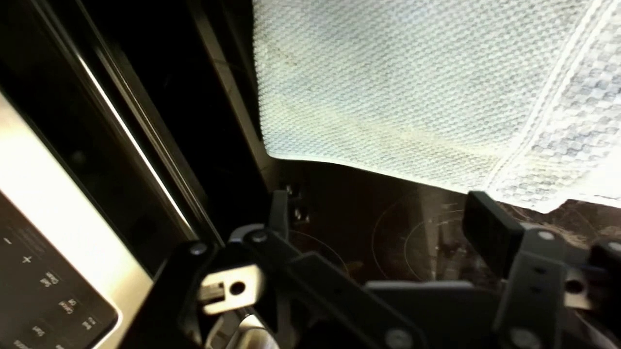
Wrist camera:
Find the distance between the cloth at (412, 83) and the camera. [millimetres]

290 millimetres.

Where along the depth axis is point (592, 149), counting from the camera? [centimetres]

27 centimetres.

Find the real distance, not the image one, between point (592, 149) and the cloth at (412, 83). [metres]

0.14 metres.

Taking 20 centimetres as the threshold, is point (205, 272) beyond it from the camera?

No.

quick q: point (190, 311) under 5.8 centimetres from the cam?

No.

